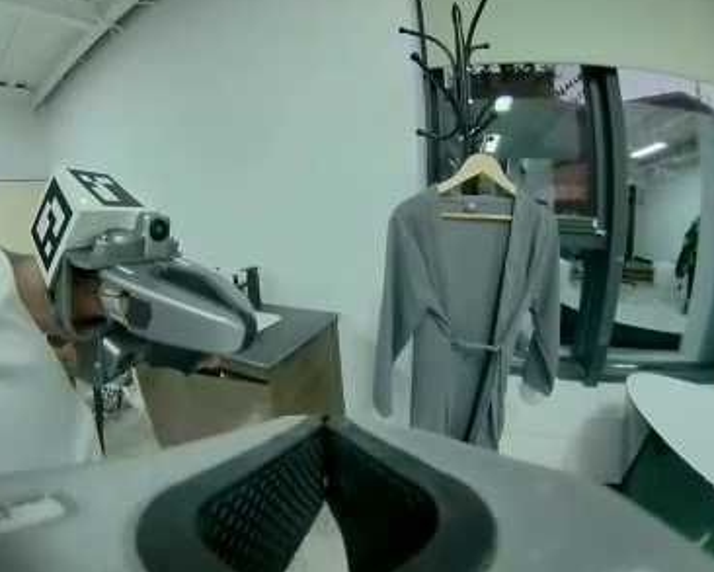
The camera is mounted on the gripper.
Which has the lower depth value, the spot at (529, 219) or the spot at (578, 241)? spot at (529, 219)
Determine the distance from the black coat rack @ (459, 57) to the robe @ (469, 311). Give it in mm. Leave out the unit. 663
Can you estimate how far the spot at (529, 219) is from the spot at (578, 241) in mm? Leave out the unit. 576
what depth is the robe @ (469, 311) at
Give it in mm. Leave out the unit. 737
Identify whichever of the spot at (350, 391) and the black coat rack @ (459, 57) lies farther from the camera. spot at (350, 391)
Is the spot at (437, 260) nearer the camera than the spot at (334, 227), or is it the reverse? spot at (437, 260)
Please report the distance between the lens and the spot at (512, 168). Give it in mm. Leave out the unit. 1062
